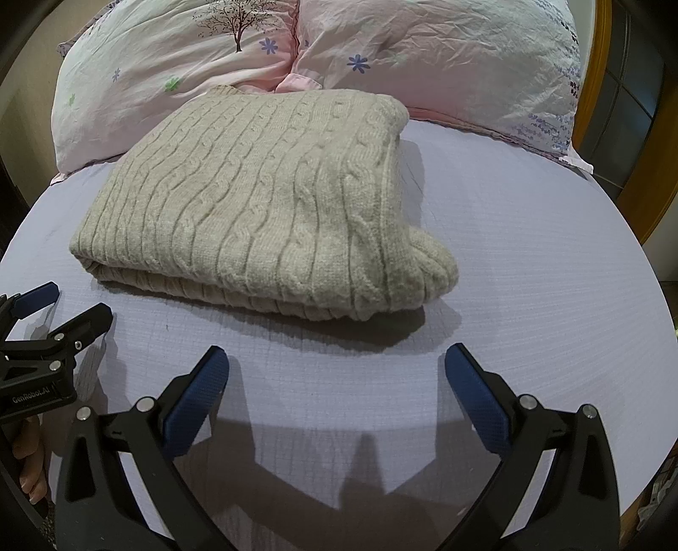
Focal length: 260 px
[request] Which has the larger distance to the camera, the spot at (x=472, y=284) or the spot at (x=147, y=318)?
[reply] spot at (x=472, y=284)
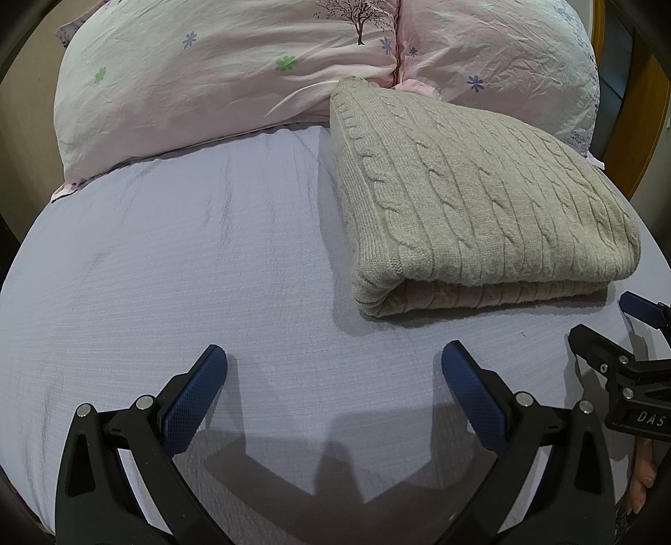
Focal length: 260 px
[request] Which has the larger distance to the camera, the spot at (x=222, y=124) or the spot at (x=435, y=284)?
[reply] spot at (x=222, y=124)
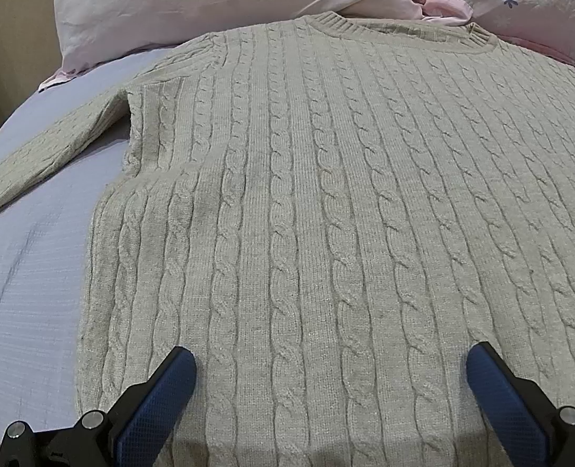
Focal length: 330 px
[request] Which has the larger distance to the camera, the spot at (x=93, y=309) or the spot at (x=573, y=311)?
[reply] spot at (x=93, y=309)
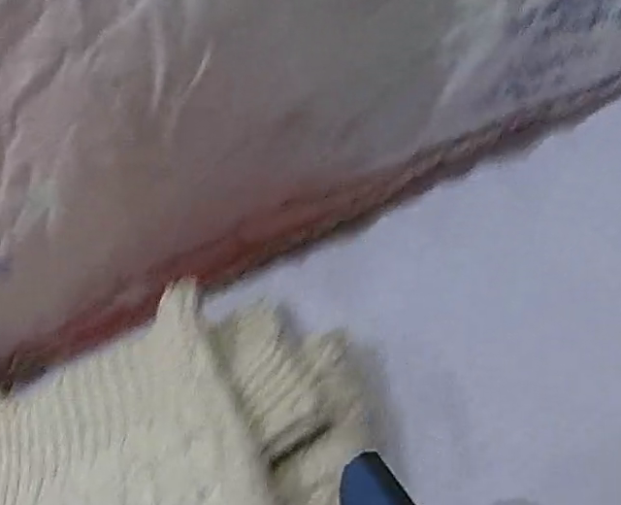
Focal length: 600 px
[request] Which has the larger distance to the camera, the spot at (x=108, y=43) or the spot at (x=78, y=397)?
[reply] spot at (x=78, y=397)
